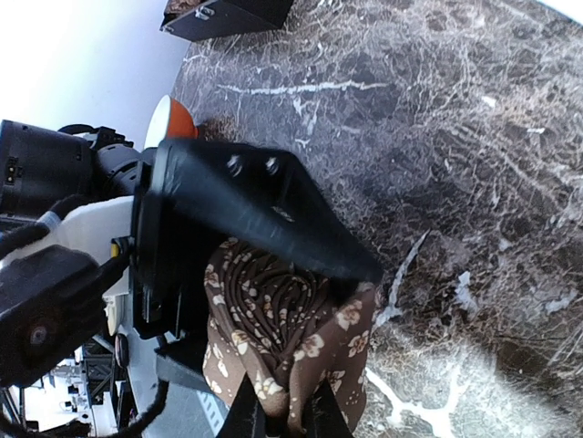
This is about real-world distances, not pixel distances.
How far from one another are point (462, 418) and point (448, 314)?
0.055 m

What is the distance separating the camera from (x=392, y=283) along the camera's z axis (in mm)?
161

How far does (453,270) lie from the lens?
13.4 cm

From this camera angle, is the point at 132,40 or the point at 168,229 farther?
the point at 132,40

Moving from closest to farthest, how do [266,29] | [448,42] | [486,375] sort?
[486,375], [448,42], [266,29]

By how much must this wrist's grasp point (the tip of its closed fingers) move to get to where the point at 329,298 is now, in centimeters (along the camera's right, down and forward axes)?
(1.5, -2.6, 0.7)

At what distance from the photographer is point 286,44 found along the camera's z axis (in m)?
0.273

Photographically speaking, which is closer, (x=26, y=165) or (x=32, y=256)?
(x=32, y=256)

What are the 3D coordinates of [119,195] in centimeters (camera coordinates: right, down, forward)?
(-8.6, -1.3, 15.0)

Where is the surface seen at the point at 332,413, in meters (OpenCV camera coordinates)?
(0.012, 0.046, 0.064)

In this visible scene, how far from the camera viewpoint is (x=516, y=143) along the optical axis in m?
0.113

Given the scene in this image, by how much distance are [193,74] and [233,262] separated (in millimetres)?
491

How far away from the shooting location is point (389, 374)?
152 mm

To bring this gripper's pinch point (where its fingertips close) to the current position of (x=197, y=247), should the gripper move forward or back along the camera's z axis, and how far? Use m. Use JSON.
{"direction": "forward", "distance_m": 0.040}

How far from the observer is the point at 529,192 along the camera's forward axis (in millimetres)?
108

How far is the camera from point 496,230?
12.0cm

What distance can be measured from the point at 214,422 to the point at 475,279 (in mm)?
299

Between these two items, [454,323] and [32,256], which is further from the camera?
[454,323]

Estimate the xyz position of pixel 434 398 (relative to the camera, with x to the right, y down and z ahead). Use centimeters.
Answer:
(7.7, 9.0, 12.8)

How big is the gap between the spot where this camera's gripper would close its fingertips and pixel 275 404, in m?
0.027

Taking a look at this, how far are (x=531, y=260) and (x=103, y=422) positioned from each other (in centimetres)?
107.8

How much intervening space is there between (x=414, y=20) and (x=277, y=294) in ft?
0.611

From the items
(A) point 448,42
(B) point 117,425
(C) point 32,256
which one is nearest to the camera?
(C) point 32,256

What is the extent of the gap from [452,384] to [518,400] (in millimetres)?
35

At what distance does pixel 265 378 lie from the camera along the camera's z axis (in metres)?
0.070

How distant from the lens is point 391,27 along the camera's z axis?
176 mm

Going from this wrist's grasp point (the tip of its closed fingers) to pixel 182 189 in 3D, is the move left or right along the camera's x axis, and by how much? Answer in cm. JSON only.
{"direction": "left", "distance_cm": 3.5}
